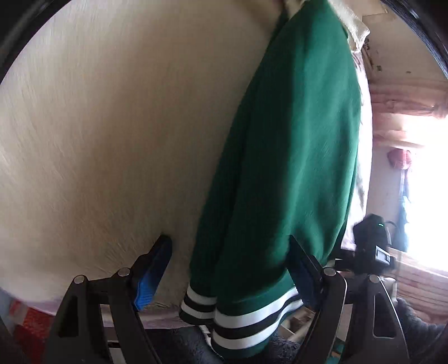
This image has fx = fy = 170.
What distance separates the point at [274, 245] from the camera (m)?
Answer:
about 0.084 meters
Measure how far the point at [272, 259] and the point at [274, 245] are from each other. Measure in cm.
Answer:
about 0.8 centimeters
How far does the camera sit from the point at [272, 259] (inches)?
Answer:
about 3.3 inches
